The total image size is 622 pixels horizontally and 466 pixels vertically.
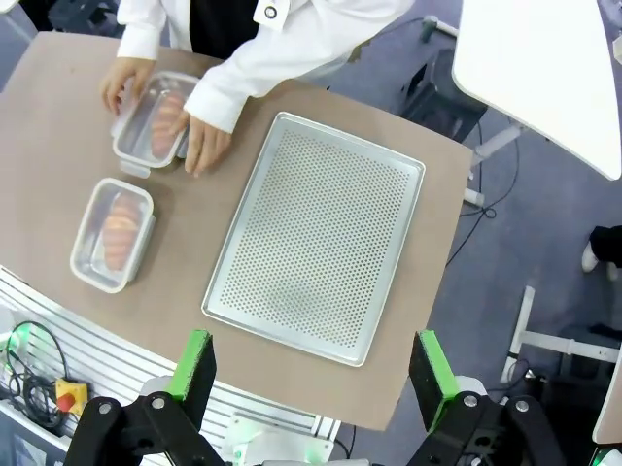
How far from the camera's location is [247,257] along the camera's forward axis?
62.3cm

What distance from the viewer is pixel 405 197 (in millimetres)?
654

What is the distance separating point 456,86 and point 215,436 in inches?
55.50

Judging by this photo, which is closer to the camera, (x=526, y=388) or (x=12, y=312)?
(x=12, y=312)

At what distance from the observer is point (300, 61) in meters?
0.496

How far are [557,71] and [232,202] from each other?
0.938m

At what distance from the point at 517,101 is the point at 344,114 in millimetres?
446

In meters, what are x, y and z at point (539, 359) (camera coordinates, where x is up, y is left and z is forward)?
(-0.656, -1.245, 1.560)

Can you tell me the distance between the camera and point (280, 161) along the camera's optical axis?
0.647m

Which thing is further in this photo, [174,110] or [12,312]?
[12,312]

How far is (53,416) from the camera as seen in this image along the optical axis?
2.170 ft

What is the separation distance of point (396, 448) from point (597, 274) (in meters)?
1.563

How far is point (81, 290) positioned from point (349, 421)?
584 millimetres

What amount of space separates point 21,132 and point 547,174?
231.4 cm

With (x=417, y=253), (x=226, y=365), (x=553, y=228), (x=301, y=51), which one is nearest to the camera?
(x=301, y=51)

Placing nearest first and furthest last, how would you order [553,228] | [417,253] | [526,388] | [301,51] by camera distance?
[301,51], [417,253], [526,388], [553,228]

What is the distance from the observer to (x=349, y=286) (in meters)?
0.629

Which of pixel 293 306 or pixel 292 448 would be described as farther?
pixel 292 448

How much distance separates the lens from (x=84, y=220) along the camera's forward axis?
553 mm

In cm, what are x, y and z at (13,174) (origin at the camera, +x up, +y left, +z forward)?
(15.5, 70.8, 60.5)

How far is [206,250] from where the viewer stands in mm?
621

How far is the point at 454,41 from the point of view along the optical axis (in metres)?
1.731

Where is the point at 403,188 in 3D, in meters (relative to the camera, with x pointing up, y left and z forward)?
(0.098, -0.177, 0.657)
